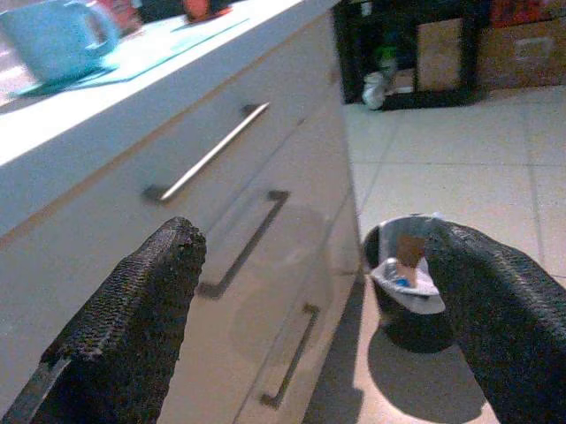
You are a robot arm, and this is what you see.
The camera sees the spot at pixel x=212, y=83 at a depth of 372 millimeters.
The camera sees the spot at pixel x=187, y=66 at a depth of 340 millimeters.
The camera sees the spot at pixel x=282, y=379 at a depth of 585 millimeters.
